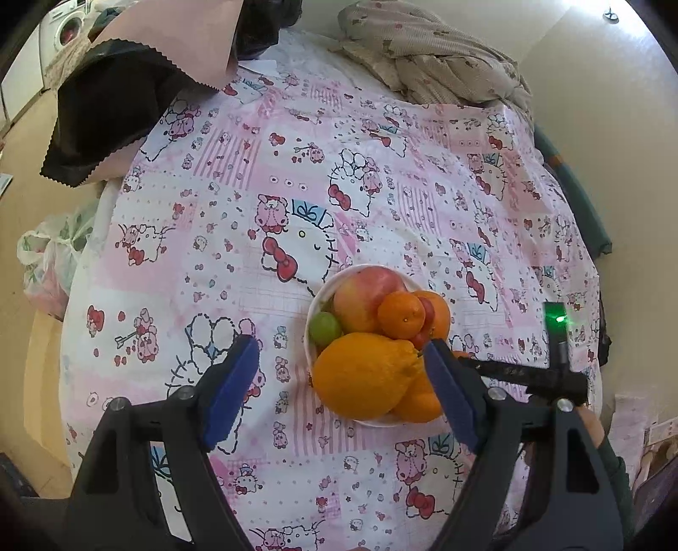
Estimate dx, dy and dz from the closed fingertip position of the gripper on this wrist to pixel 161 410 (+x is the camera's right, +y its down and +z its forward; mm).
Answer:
(-59, 11, -68)

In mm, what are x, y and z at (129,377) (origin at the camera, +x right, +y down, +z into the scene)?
(-206, 103, 175)

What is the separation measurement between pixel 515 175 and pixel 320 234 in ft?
1.973

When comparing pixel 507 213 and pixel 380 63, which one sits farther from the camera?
pixel 380 63

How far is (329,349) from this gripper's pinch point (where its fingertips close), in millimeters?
98

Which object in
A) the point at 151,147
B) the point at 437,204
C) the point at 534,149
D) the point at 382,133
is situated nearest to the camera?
the point at 151,147

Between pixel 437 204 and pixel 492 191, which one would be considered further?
pixel 492 191

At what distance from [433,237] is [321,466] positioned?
388 mm

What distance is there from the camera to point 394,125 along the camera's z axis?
58.3 cm

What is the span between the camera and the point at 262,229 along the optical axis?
1.022 ft

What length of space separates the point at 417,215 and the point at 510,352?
0.310 m

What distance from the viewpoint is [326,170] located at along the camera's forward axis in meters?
0.402

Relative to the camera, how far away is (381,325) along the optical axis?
0.769ft

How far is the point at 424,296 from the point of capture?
29.6cm

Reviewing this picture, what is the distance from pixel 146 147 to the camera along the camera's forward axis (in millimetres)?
251

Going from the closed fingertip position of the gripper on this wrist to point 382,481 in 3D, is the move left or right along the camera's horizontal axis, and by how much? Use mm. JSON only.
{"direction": "right", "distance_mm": 50}

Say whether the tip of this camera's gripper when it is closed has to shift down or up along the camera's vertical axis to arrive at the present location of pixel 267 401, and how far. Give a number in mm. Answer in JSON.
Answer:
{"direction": "down", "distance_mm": 91}

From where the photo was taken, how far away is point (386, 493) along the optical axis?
225mm

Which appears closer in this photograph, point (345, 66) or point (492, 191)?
point (492, 191)

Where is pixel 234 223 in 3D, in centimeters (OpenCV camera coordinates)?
(-12.7, -5.8, 29.2)

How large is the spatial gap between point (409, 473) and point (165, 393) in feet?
0.963

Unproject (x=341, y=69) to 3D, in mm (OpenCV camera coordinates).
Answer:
(3, -689, 697)

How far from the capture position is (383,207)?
0.428m

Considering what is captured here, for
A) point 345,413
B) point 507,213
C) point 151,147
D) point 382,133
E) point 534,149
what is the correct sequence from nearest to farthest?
point 345,413, point 151,147, point 382,133, point 507,213, point 534,149

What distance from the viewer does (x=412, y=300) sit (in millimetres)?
228

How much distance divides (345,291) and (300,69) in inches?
27.53

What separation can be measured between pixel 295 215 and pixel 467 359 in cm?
29.3
